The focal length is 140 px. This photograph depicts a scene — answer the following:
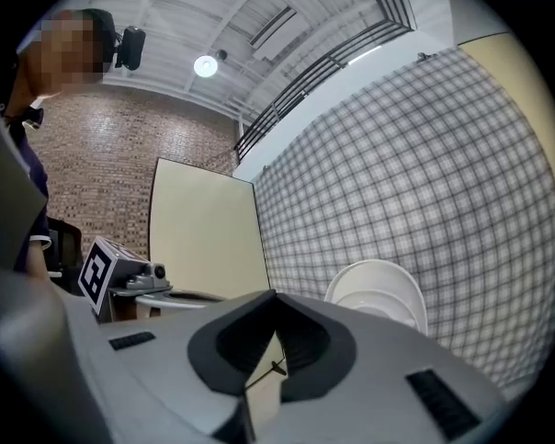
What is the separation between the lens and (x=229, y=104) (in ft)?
9.671

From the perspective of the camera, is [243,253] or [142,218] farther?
[142,218]

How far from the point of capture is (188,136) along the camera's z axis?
2.357 m

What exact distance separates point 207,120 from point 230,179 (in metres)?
2.968

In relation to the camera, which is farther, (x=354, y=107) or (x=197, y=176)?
(x=197, y=176)

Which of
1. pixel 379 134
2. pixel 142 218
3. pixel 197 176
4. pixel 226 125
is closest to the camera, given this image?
pixel 379 134

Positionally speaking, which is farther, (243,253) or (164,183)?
(243,253)

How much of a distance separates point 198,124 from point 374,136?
360.5cm

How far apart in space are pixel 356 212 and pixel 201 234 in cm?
94.9

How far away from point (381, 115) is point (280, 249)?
103.5 centimetres

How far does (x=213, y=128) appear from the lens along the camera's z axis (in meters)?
2.860

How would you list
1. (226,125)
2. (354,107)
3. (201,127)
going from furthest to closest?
(226,125) → (201,127) → (354,107)

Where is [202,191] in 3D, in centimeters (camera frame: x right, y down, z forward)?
(-57.4, -23.6, 97.0)

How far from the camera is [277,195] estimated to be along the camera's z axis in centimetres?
106.3

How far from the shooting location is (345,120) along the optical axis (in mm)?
616

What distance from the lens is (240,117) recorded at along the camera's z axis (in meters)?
3.303

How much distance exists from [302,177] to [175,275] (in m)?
1.002

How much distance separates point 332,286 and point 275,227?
699 mm

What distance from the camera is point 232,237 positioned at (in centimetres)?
105.8

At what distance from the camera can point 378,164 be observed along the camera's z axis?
1.720 ft

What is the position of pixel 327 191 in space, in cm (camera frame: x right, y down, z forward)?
(27.1, -16.4, 72.2)

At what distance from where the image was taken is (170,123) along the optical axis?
82.08 inches

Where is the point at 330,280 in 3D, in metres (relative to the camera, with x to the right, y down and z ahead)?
(0.290, 0.319, 0.699)
